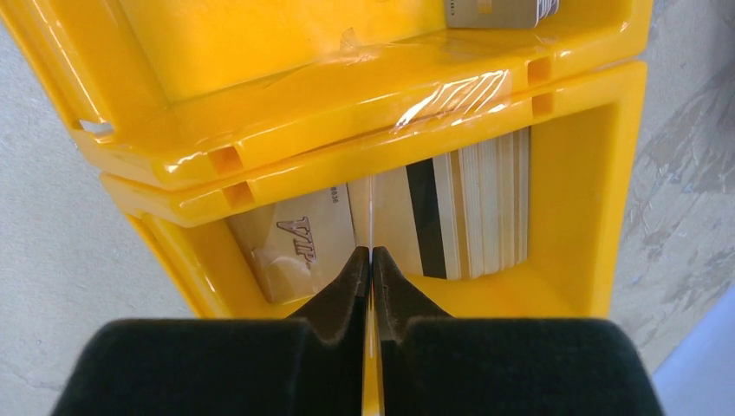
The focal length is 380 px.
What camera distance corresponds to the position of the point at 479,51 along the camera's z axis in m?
0.115

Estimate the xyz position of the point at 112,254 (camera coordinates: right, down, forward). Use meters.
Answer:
(-0.129, 0.020, 0.183)

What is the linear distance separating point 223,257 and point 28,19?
104 mm

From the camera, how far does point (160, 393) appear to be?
30mm

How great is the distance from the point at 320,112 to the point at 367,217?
0.103m

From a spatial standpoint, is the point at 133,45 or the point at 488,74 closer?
the point at 488,74

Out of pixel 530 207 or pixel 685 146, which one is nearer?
pixel 530 207

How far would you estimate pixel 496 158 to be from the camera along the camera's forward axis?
18.3 cm

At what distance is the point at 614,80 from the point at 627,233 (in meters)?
0.190

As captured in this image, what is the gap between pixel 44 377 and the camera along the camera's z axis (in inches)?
8.19

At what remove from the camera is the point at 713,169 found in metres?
0.245

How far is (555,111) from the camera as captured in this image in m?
0.107

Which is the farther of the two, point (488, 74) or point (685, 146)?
point (685, 146)

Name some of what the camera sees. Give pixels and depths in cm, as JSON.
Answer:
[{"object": "tan VIP card", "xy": [299, 243], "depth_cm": 19.5}]

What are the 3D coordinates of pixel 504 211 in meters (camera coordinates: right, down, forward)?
(0.069, -0.002, 0.199)

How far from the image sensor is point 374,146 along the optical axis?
0.330 ft

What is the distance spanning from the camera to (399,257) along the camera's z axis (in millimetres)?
208

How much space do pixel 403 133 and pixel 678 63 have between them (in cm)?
19.4
